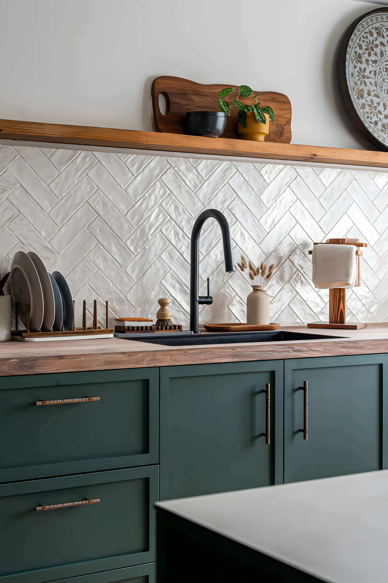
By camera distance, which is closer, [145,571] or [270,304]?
[145,571]

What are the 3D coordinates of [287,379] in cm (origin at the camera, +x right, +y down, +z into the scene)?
(30, 29, 185)

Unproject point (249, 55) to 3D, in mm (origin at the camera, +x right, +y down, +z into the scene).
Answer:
(257, -1095, 2654)

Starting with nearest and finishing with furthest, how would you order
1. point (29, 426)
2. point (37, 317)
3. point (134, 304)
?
1. point (29, 426)
2. point (37, 317)
3. point (134, 304)

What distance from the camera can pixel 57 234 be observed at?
7.46 feet

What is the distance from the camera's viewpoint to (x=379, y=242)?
2.91 metres

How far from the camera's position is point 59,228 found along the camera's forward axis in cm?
228

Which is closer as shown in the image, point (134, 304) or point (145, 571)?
point (145, 571)

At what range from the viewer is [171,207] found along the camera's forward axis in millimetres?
2477

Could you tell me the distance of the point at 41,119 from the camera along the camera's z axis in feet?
7.42

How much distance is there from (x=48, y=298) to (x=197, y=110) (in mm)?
1092

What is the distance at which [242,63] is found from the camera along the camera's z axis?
2.64 m

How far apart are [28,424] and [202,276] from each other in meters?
1.21

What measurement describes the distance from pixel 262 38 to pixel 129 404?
6.26 feet

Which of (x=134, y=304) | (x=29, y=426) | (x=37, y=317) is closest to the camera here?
(x=29, y=426)

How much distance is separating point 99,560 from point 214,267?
4.43 ft

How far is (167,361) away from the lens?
165 centimetres

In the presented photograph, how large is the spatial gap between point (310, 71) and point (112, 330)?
163cm

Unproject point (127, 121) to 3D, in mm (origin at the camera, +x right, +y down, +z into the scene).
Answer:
(-279, -721, 2418)

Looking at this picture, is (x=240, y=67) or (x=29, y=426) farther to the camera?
(x=240, y=67)

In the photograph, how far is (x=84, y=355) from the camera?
1.55 m

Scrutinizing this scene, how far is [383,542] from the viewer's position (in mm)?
499

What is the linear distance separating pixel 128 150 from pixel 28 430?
129 centimetres
